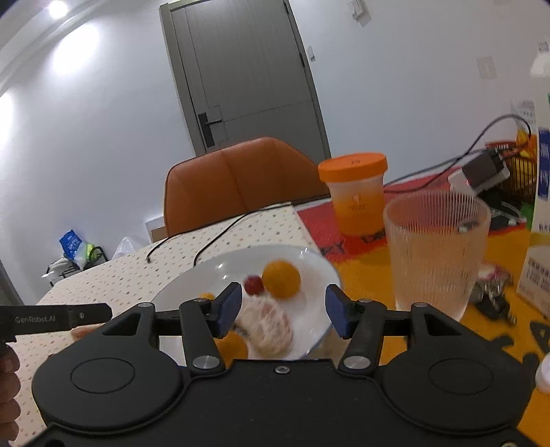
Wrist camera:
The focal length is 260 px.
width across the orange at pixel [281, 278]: 4.2 cm
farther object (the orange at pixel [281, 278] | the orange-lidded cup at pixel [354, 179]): The orange-lidded cup
